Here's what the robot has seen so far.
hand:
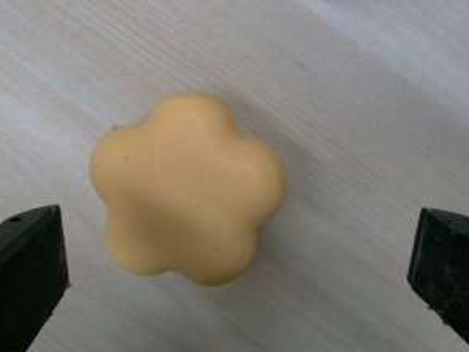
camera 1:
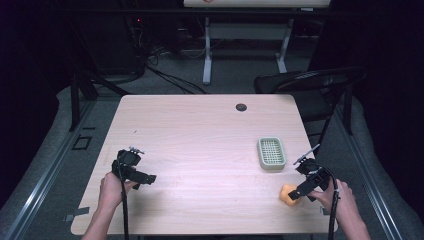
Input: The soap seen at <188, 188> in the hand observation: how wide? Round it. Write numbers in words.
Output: six centimetres
